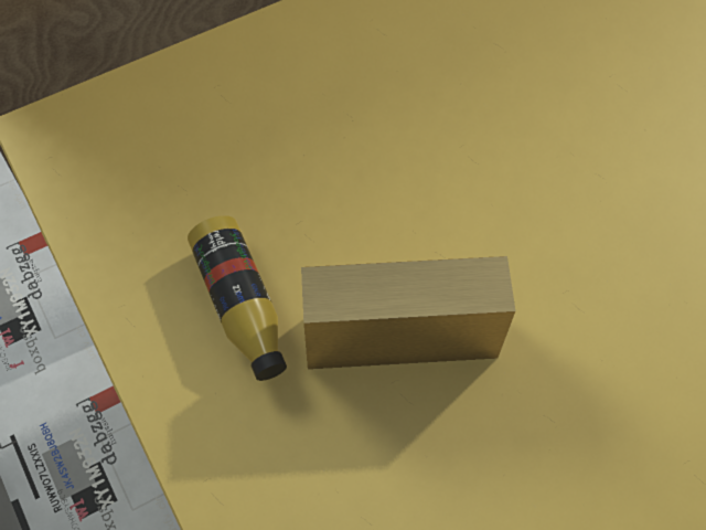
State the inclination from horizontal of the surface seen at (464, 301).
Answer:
approximately 0 deg
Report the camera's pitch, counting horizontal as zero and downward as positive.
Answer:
approximately 63 deg
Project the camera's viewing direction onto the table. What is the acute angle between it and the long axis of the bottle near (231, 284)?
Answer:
approximately 25 deg
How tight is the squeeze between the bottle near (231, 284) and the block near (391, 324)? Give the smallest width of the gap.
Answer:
approximately 2 centimetres
